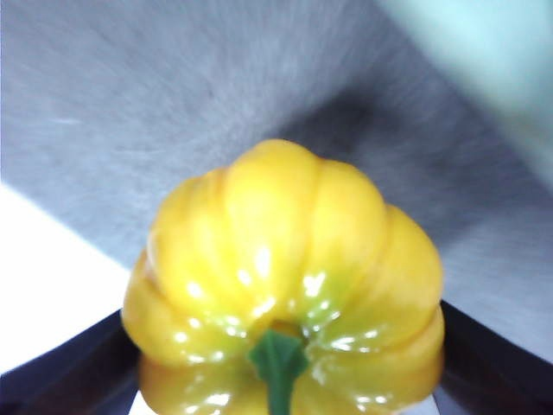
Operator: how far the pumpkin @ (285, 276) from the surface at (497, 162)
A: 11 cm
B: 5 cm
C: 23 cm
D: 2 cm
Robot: A
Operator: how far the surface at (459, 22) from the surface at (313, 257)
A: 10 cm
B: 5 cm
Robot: A
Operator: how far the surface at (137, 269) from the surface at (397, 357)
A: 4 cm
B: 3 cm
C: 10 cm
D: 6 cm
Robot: D
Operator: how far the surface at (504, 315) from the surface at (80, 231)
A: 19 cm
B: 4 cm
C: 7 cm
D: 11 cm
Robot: A
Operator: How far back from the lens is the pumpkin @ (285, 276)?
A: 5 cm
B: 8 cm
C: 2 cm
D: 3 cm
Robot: B
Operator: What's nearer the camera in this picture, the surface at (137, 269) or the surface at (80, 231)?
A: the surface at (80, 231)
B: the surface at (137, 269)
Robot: B
